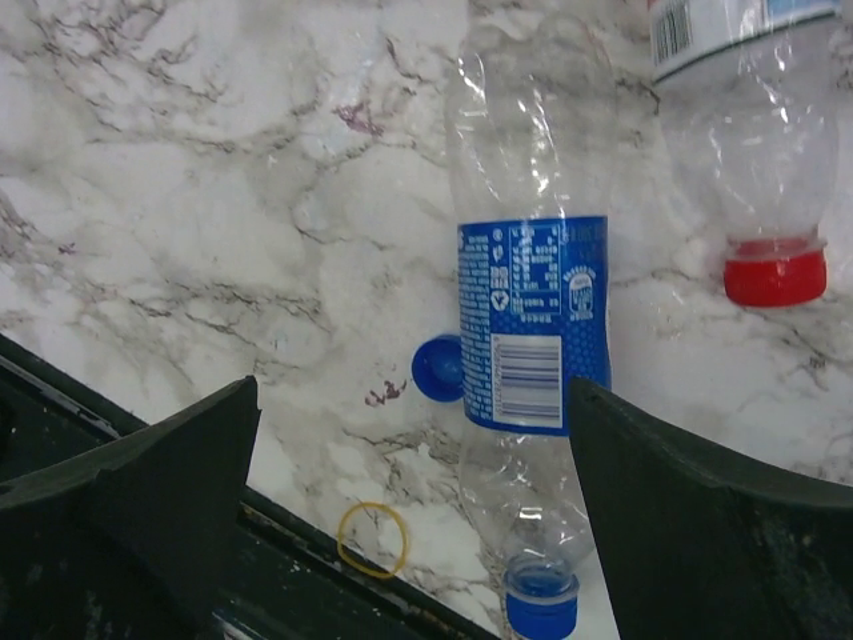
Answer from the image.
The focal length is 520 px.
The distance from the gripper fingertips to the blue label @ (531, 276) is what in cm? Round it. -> I'd put it at 6 cm.
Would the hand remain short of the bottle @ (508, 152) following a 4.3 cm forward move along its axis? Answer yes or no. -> yes
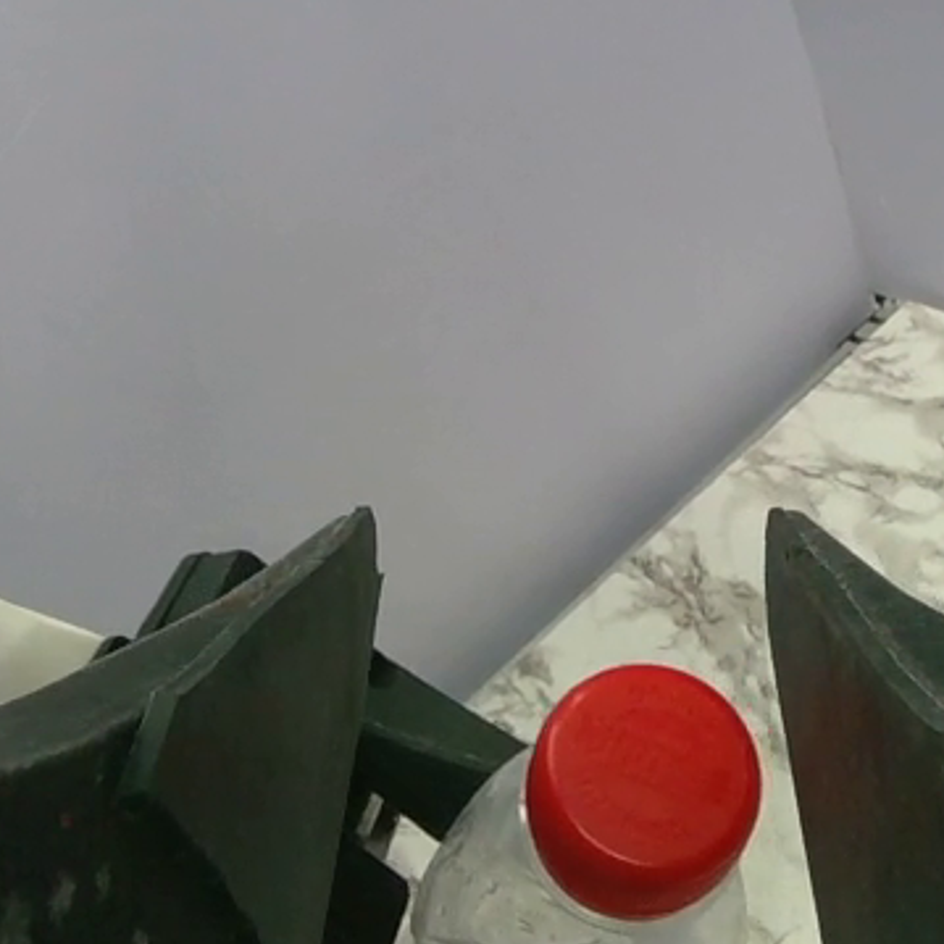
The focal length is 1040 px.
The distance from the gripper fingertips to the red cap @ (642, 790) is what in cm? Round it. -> I'd put it at 4 cm.
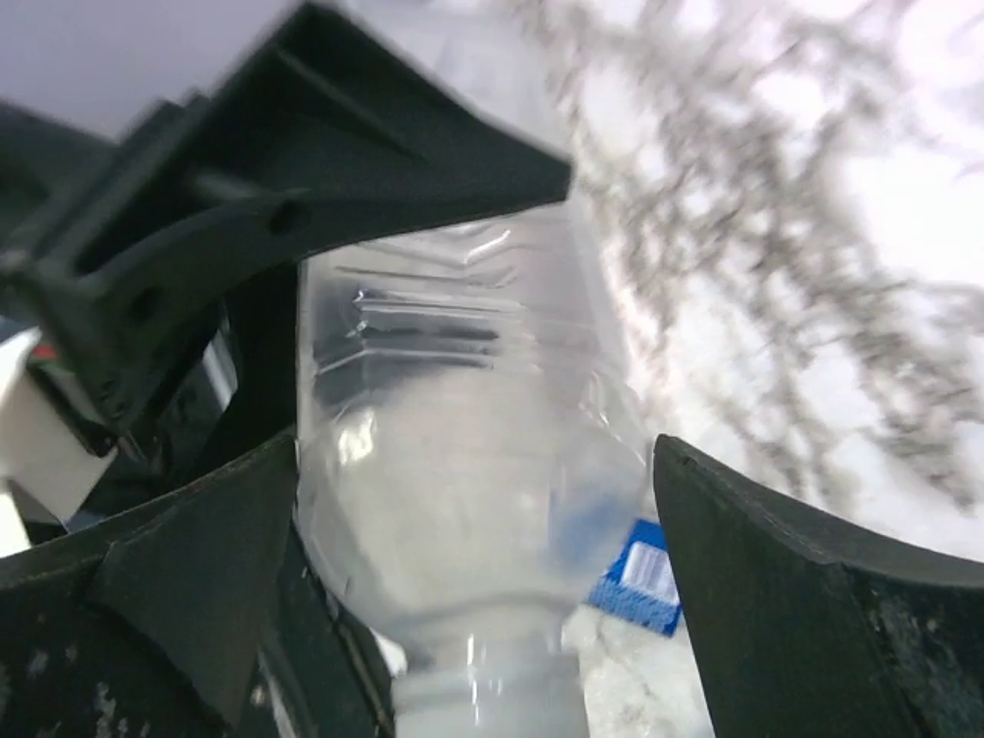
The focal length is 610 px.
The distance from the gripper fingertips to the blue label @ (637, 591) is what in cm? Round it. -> I'd put it at 24 cm.
